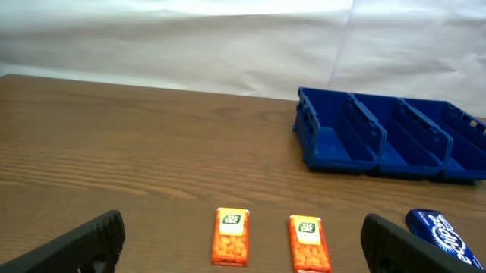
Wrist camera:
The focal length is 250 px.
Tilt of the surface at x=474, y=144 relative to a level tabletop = 87°
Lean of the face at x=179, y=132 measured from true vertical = 90°
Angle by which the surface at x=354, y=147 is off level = 89°
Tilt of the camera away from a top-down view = 58°
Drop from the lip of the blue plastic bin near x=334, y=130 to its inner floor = 8 cm
